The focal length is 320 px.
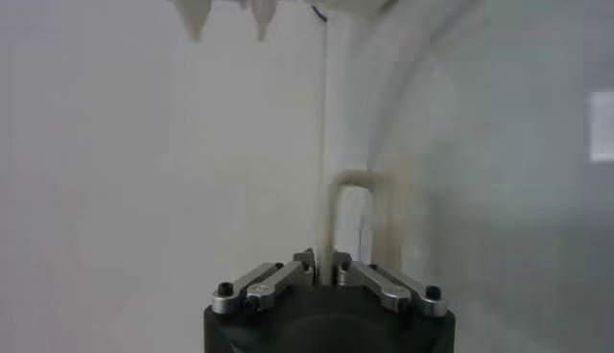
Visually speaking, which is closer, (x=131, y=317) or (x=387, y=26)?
(x=387, y=26)

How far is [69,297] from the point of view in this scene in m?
0.511

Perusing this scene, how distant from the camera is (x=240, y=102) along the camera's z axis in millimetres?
541

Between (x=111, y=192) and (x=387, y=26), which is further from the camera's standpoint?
(x=111, y=192)

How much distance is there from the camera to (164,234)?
0.527 m

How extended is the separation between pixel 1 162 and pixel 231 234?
37.6 cm

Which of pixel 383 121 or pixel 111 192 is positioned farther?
pixel 111 192

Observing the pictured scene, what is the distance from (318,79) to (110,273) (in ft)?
1.569

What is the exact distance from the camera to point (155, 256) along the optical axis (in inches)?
20.69

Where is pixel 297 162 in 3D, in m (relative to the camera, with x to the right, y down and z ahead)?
(-0.016, -0.033, 0.550)

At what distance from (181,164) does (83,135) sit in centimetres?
16.2

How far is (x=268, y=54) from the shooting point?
21.60 inches

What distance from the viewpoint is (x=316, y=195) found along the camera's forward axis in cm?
55.1

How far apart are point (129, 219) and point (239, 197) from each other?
18.2 centimetres

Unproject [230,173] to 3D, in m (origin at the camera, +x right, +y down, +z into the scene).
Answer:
(-0.130, -0.015, 0.539)

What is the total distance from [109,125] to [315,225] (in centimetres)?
38.0

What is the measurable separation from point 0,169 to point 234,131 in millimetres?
368

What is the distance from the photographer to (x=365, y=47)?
32.9 cm

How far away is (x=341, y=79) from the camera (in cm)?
43.5

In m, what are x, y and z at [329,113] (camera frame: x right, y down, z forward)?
(0.035, -0.107, 0.501)

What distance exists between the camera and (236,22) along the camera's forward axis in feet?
1.792
